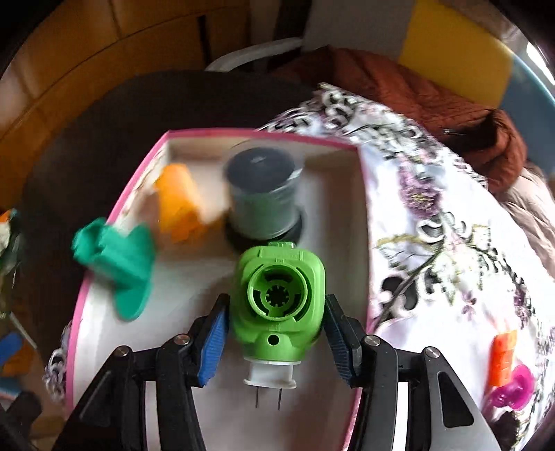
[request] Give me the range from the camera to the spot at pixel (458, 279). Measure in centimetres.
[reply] ~13.8 cm
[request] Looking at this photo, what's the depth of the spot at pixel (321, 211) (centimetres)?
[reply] ~16.1 cm
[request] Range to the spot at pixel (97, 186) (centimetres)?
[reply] ~19.0 cm
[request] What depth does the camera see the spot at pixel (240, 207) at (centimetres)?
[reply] ~10.7 cm
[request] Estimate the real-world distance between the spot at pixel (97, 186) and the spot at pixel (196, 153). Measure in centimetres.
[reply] ~14.5 cm
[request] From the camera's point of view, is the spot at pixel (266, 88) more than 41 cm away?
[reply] no
